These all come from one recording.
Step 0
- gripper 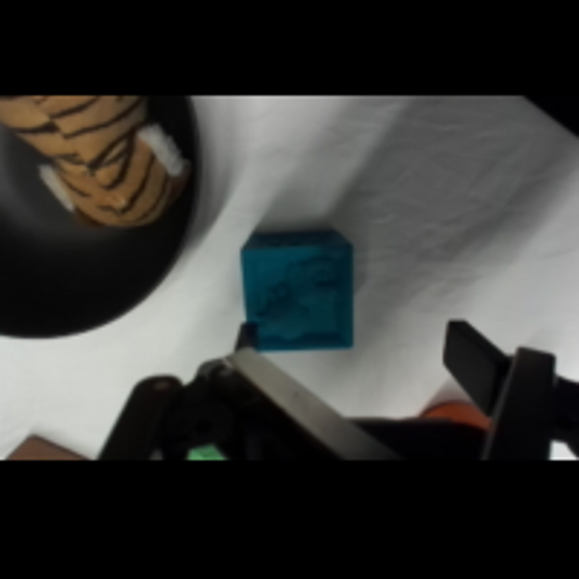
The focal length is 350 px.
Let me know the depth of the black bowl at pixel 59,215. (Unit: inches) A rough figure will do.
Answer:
8 inches
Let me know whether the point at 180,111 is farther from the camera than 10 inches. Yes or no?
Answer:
No
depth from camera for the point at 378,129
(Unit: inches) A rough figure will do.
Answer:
8 inches
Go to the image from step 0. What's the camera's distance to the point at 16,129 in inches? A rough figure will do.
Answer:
5 inches
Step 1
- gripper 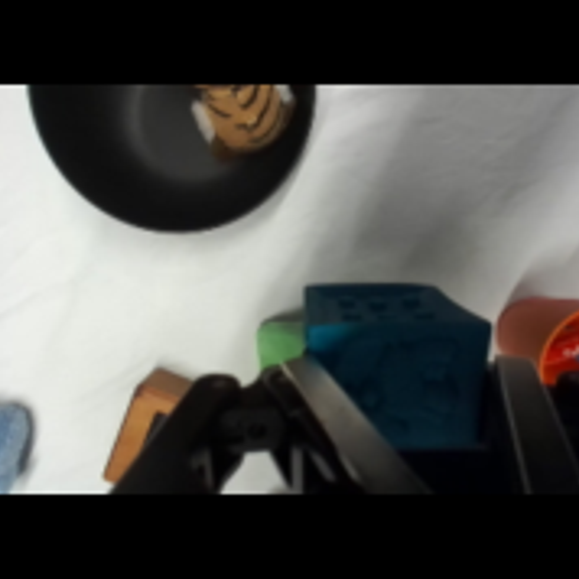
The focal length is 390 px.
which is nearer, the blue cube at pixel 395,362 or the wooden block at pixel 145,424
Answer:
The blue cube
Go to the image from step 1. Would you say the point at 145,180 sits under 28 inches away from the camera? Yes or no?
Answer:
Yes
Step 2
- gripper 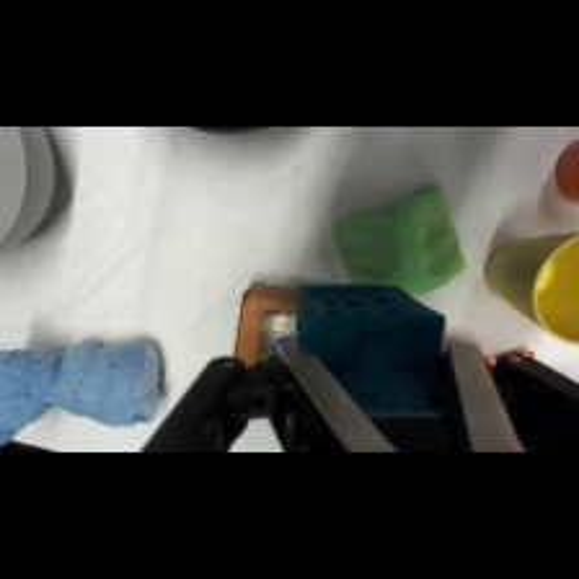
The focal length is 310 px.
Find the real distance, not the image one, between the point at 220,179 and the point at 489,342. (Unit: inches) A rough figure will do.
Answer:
12 inches
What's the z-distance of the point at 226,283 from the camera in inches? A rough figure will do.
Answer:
12 inches
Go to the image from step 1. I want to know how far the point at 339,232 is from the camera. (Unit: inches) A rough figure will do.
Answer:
12 inches
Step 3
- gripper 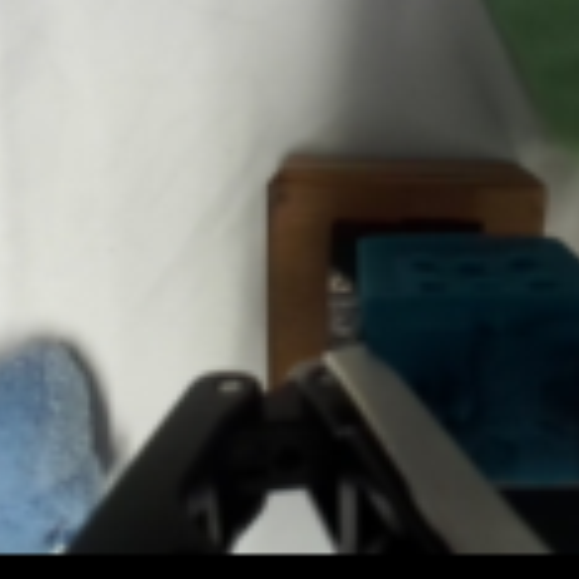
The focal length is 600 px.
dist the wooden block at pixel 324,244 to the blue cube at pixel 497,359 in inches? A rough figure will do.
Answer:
3 inches
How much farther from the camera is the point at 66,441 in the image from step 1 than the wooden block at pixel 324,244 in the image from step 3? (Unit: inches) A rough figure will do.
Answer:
6 inches
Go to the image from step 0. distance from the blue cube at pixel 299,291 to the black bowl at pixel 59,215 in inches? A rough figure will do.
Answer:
6 inches
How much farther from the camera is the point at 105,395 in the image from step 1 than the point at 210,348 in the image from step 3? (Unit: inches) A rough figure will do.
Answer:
3 inches
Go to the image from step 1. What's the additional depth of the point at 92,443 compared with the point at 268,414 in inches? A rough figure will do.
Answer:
9 inches
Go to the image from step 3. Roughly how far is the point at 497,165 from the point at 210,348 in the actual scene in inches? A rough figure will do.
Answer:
5 inches
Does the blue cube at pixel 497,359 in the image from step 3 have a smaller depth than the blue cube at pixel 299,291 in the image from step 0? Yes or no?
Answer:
Yes
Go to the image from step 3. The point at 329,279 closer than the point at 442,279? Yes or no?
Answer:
No
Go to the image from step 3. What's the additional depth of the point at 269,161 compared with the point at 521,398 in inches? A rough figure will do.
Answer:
4 inches
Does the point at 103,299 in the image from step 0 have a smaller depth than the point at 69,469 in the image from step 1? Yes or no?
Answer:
Yes
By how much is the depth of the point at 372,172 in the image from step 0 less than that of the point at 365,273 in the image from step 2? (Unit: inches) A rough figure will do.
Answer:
2 inches
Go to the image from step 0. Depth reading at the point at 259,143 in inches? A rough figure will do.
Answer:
8 inches
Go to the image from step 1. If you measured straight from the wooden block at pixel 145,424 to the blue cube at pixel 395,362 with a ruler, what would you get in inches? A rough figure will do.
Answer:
10 inches
